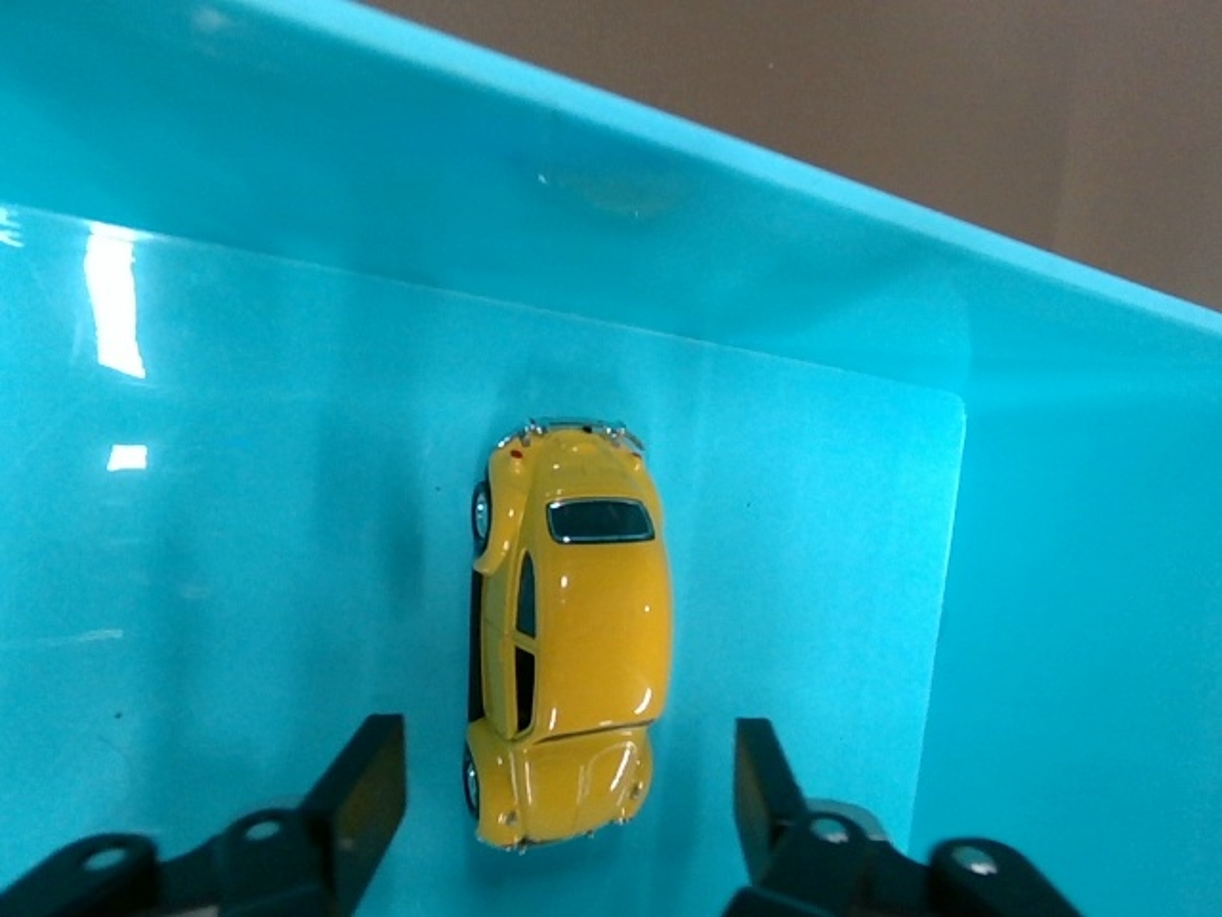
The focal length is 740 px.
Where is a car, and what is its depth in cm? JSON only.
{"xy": [571, 642], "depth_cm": 16.6}
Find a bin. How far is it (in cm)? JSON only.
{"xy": [571, 213], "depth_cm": 12.8}
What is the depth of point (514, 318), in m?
0.19
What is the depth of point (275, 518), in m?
0.17
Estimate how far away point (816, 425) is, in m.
0.23
